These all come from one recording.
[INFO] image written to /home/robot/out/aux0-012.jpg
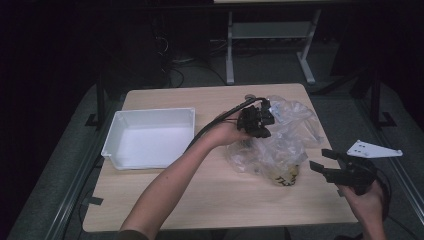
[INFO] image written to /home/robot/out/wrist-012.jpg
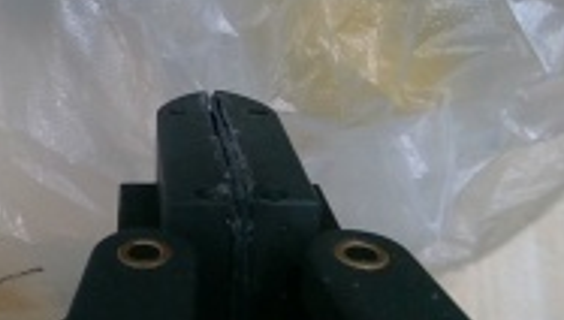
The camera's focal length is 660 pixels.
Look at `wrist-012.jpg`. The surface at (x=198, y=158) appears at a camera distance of 3.7 inches.
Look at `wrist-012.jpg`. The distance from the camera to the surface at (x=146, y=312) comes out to 2.5 inches.
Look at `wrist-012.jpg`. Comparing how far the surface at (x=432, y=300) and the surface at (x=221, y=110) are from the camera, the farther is the surface at (x=221, y=110).
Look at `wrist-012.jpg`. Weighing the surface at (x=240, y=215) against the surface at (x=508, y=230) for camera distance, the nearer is the surface at (x=240, y=215).
